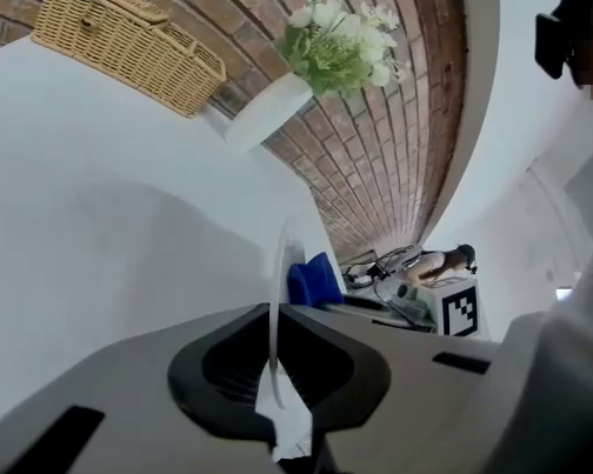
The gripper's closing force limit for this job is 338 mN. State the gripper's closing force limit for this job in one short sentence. The closing force limit is 338 mN.
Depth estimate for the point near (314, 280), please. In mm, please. 192 millimetres
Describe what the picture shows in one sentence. A tilted wide-angle view from a gripper shows a white surface with a wicker basket and white flowers in a white vase against a brick-patterned wall, with a blue object and a black-and-white marker farther back.
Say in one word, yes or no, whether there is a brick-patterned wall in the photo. Yes
